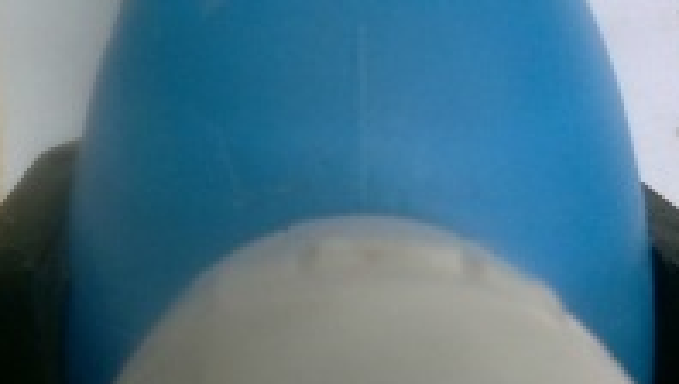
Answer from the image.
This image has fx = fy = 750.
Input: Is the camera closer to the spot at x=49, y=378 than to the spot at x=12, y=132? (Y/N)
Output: Y
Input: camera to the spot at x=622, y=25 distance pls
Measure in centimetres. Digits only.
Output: 45.5
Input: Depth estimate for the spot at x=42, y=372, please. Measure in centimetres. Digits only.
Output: 7.5
